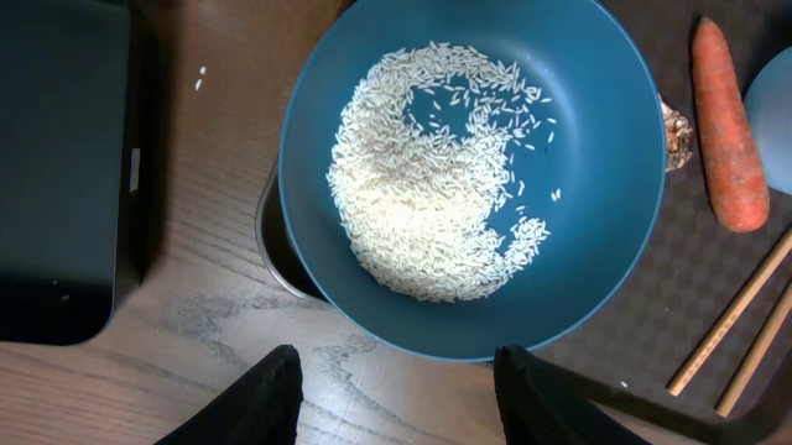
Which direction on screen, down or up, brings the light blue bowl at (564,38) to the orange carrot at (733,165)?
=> Down.
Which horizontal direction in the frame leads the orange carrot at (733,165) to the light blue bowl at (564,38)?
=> Left.
